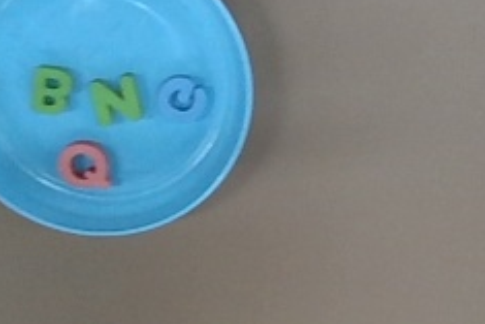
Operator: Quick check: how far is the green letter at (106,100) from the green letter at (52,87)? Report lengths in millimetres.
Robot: ~37mm
